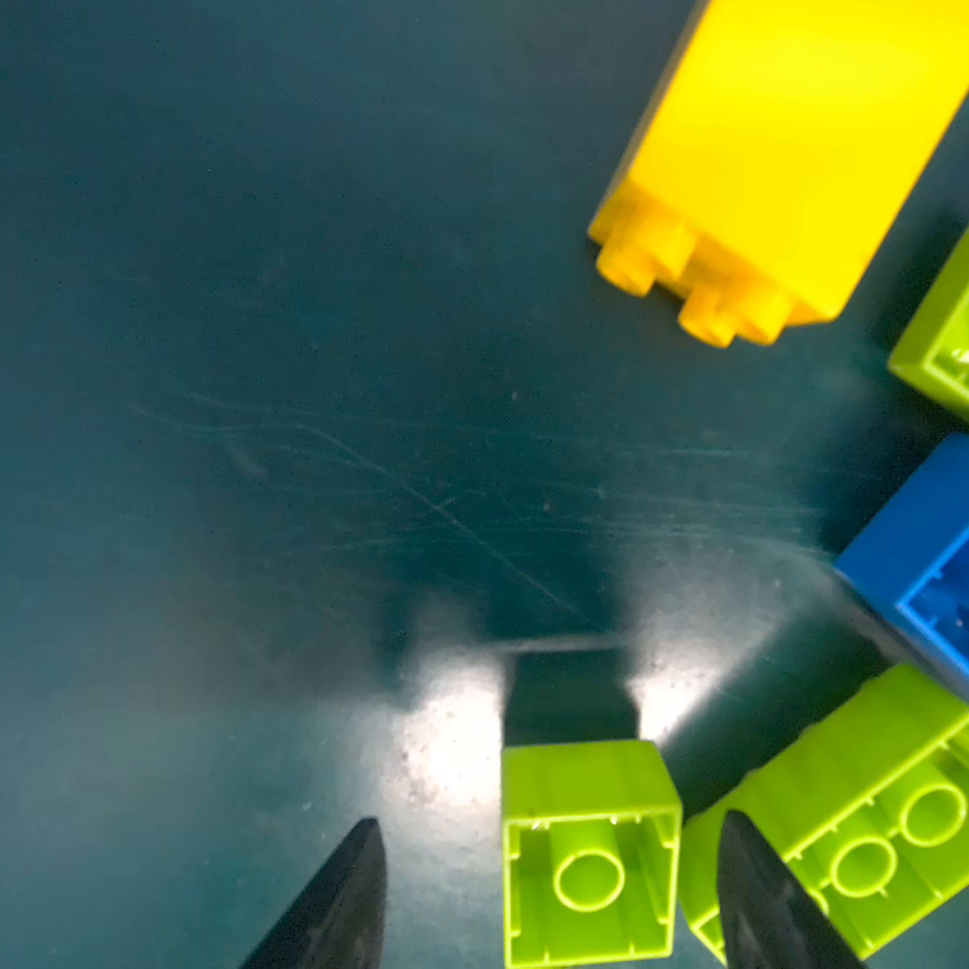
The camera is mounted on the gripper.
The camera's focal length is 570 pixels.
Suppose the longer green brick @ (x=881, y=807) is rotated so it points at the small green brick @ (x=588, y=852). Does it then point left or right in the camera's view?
Left.
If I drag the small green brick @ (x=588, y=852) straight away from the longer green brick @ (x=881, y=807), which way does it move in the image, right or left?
Left.
